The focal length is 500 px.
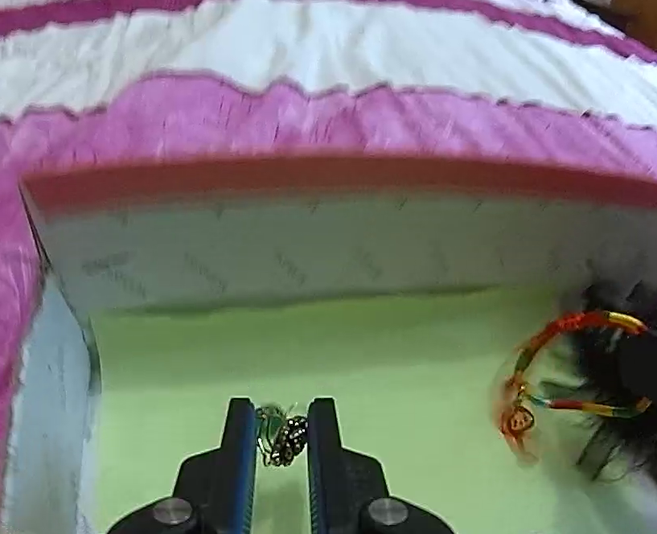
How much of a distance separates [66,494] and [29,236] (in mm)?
113

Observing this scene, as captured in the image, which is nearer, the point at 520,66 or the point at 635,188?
the point at 635,188

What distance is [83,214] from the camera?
0.119m

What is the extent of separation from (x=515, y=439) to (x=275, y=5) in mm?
502

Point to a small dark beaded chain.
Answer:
(283, 445)

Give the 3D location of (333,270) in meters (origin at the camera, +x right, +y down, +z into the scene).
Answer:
(0.002, 0.001, 0.162)

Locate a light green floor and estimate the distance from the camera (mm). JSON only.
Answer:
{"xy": [207, 347], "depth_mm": 166}

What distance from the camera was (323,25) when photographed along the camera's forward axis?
46.6 centimetres

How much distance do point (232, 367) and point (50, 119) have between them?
234mm

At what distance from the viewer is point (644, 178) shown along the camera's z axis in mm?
151

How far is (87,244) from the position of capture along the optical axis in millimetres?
127

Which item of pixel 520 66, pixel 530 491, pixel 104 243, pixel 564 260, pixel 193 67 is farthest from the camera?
pixel 520 66

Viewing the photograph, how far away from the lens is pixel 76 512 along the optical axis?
0.123 metres

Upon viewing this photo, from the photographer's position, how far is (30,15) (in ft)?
1.739

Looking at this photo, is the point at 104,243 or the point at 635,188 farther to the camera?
the point at 635,188

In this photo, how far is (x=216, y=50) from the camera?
0.359 m

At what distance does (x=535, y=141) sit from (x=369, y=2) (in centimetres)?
36.4

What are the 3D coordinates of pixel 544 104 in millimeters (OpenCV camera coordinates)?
(201, -151, 409)

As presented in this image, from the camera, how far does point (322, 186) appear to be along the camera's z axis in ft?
0.434
